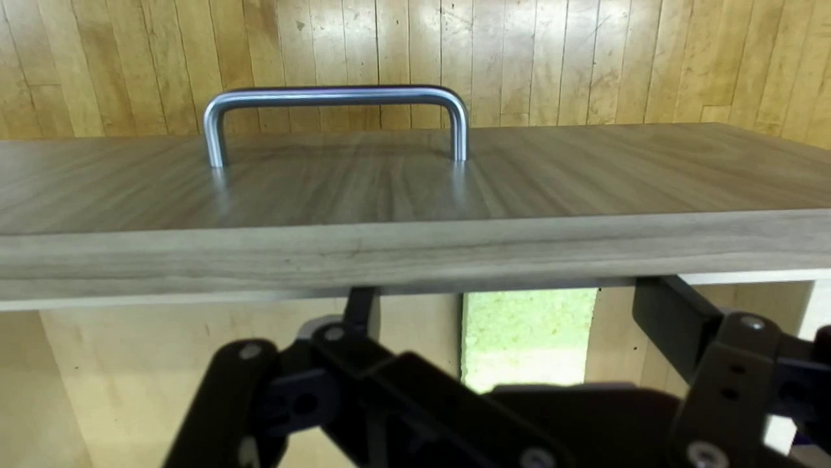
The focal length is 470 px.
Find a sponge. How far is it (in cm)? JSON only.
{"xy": [529, 338], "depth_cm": 25.3}
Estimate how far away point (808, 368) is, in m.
0.104
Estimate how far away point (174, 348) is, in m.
0.268
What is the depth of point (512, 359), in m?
0.258
